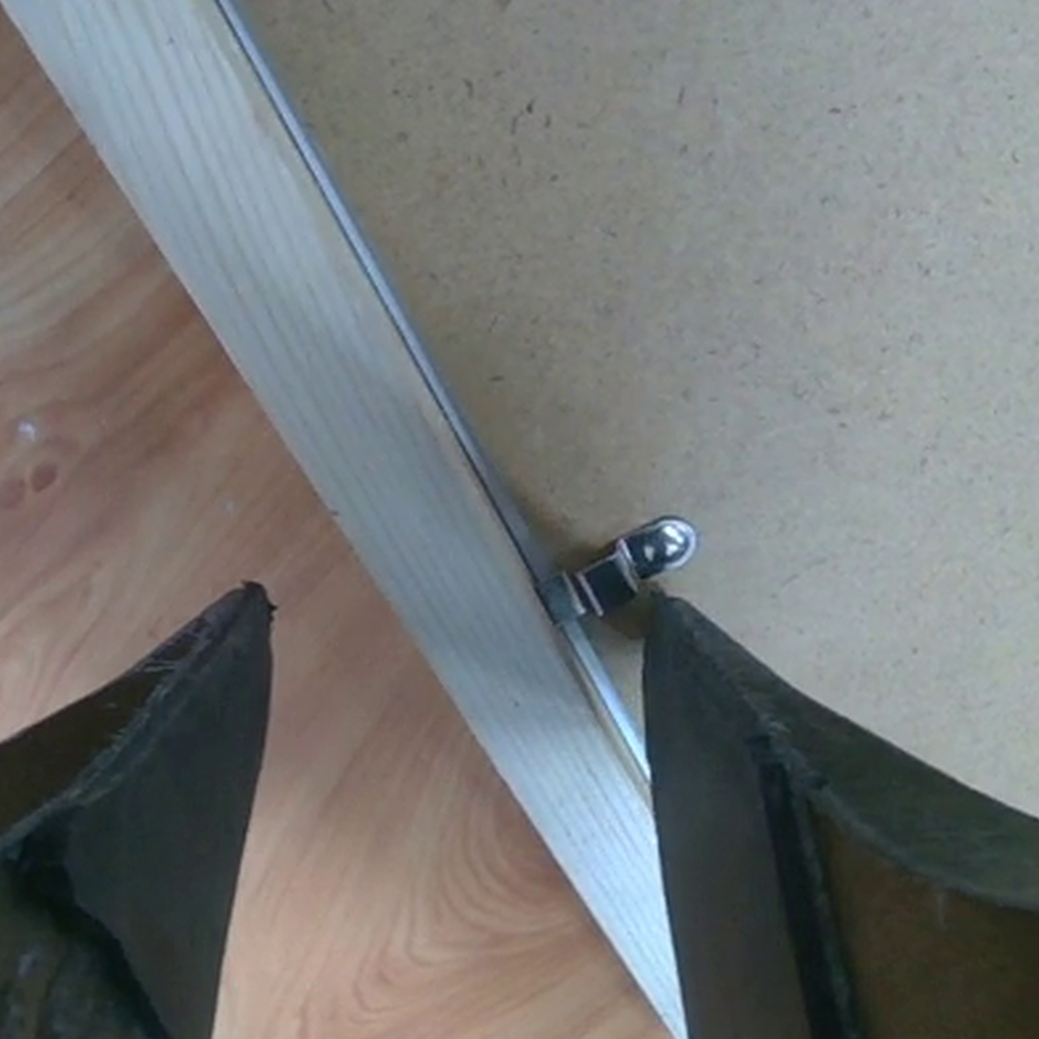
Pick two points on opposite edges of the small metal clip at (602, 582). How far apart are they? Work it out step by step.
Real size: about 2.3 cm
Edge pixels: (550, 614), (695, 527)
Apparent size = sqrt((695 - 550)^2 + (614 - 527)^2) = 169 px
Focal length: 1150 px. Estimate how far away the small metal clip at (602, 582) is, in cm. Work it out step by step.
Depth = focal length * real size / apparent size = 1150 * 2.3 / 169 = 15.7 cm
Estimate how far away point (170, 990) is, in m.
0.098
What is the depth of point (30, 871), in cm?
6.7
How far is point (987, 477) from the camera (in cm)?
15.7
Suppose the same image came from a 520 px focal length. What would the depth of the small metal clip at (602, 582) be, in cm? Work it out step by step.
Depth = focal length * real size / apparent size = 520 * 2.3 / 169 = 7.1 cm
